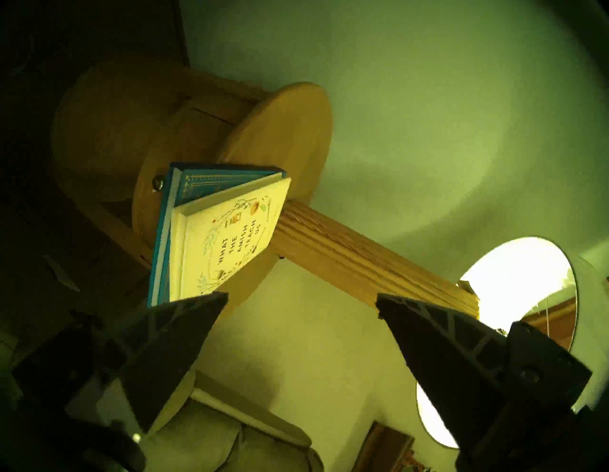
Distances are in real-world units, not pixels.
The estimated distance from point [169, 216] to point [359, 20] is 55.2 cm.
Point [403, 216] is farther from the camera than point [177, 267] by 56.0 cm.
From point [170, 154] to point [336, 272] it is 32.8 cm.
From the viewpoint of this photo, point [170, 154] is 27.2 cm away.
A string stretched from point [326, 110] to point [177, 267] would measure 38.0 cm.
